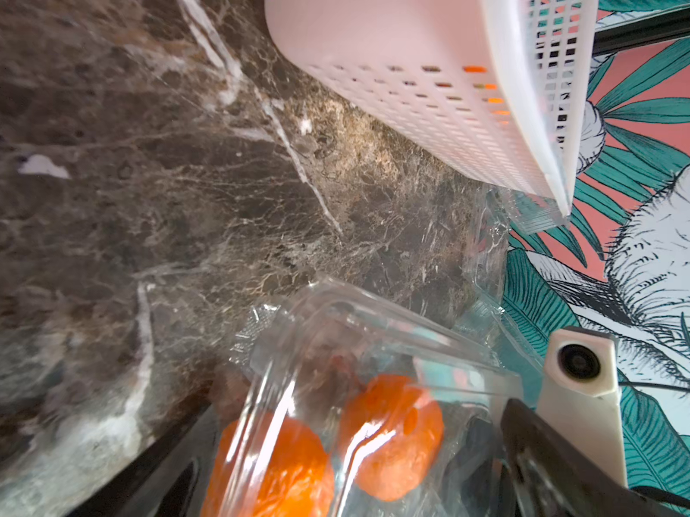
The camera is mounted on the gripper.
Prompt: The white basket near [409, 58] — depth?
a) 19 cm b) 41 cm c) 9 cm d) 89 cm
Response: c

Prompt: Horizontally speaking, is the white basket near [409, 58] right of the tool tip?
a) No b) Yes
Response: b

